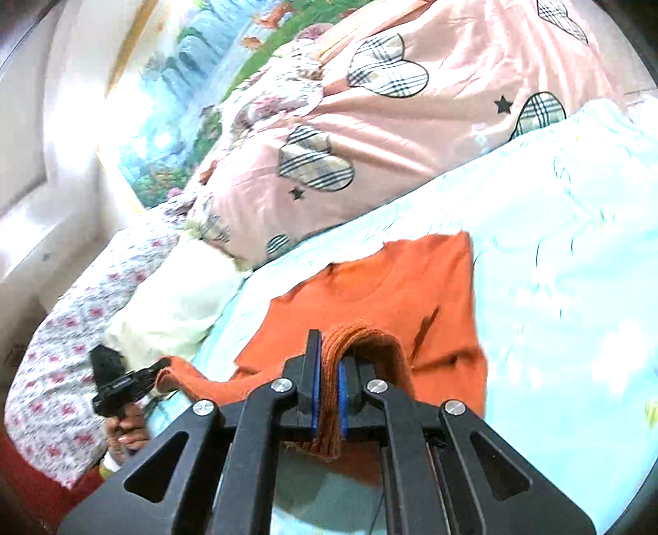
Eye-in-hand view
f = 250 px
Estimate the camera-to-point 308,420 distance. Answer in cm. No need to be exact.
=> 7
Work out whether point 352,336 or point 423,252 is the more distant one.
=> point 423,252
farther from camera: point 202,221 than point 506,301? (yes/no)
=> yes
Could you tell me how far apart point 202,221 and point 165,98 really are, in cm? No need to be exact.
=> 72
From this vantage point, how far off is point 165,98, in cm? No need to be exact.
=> 83
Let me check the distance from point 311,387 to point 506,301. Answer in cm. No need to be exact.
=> 25
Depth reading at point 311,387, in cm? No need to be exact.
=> 8
